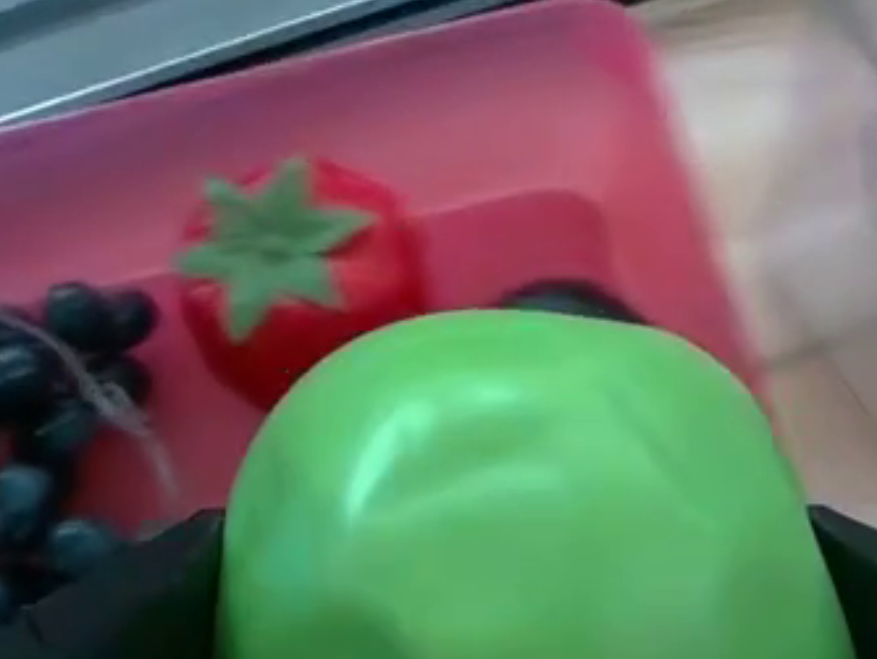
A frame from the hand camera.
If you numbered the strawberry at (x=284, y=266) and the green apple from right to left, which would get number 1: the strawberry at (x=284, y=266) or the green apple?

The green apple.

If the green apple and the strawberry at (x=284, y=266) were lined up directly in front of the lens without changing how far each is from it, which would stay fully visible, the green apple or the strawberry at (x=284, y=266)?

The green apple.

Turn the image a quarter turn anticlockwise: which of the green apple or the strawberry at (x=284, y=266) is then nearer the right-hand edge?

The green apple.

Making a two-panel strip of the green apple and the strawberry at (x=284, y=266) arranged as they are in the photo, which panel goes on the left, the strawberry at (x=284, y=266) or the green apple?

The strawberry.

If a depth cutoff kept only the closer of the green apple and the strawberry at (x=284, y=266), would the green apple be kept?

Yes.

